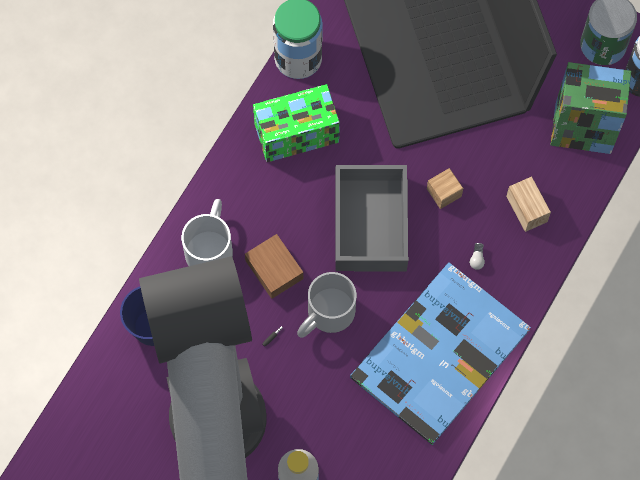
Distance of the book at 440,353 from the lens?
2.85 m.

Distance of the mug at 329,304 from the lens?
2.89 m.

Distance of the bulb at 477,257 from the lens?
2.90 m.

